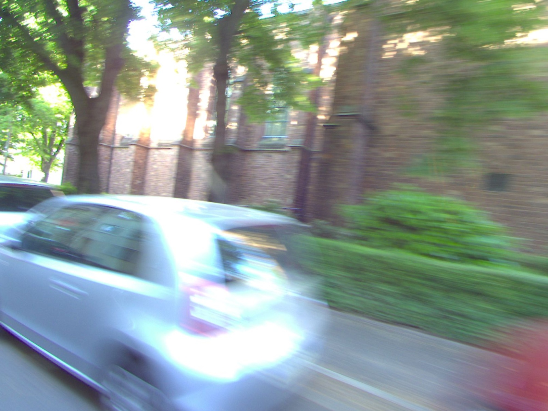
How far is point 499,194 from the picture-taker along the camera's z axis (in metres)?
10.6

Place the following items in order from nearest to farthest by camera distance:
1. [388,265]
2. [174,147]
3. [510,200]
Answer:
1. [388,265]
2. [510,200]
3. [174,147]

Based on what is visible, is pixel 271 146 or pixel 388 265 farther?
pixel 271 146

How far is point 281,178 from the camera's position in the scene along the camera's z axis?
20664mm

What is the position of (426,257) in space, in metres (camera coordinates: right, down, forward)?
(2.32, 0.75, 5.08)

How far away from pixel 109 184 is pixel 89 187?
20267mm

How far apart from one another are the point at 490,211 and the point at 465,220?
6665mm

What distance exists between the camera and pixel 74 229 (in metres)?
2.74

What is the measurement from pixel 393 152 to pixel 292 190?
732cm

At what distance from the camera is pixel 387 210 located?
5.76m

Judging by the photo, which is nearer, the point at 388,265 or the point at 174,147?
the point at 388,265

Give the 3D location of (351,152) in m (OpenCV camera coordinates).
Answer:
(2.77, -1.83, 12.10)

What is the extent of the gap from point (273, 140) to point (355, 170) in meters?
9.81

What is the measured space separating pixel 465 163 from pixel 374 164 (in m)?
7.01

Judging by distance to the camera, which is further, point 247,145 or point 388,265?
point 247,145

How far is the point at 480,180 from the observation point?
10909mm

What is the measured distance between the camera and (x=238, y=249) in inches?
123

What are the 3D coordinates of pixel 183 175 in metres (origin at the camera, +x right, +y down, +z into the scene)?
(-6.53, -2.07, 24.49)

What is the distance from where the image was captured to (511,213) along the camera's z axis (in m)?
10.4

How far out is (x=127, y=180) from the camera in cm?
2676

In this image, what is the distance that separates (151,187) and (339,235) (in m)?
21.6

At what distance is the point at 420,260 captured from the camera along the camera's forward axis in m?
4.79

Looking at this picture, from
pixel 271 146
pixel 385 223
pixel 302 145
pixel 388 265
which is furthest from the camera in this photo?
pixel 271 146
